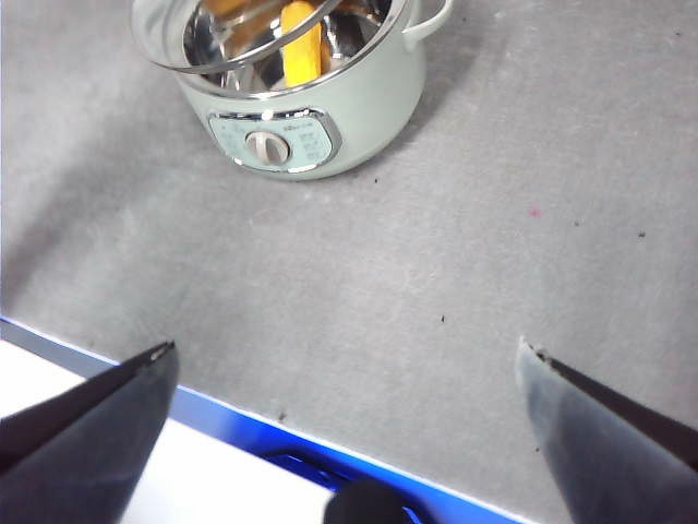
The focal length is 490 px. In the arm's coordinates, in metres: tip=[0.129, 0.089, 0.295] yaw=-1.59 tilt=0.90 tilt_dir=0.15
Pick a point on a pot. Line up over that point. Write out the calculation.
Pot: pixel (360, 109)
Going straight down, the gripper lands at: (428, 472)
Gap right in the image ~ -0.037 m
Gap up in the image ~ 0.287 m
Image right, in the arm's axes = (cos(yaw), sin(yaw)) = (cos(-1.59), sin(-1.59)) = (-0.019, -1.000)
Image up, in the arm's axes = (-sin(yaw), cos(yaw)) = (1.000, -0.019)
Move = gap right * image right + gap up * image up = -0.037 * (-0.019, -1.000) + 0.287 * (1.000, -0.019) = (0.288, 0.032) m
Target = tip + move = (0.129, 0.089) + (0.288, 0.032) = (0.417, 0.121) m
Length of the move = sqrt(0.288**2 + 0.032**2) = 0.290 m
Lined up already (within 0.02 m)? 0.290 >= 0.02, so no
